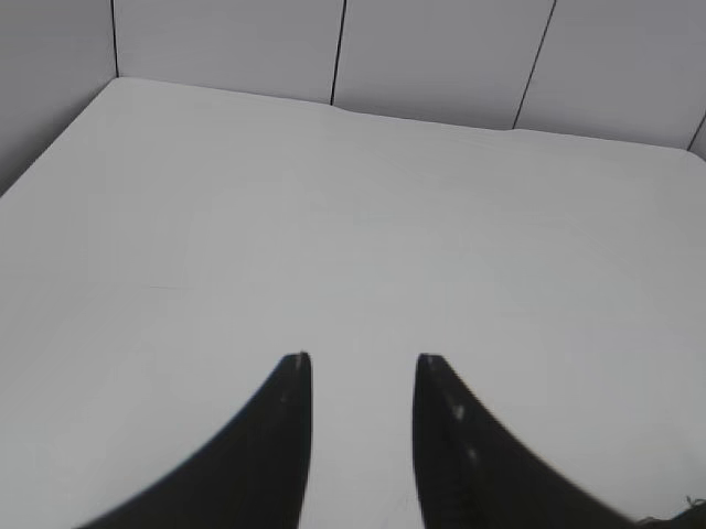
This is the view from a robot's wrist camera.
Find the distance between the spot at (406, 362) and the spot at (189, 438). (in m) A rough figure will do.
Estimated: 0.15 m.
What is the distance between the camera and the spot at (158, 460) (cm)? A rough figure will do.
Maybe 30 cm.
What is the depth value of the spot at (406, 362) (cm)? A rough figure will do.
The spot at (406, 362) sits about 38 cm away.
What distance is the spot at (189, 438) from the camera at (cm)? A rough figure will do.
31 cm, roughly.
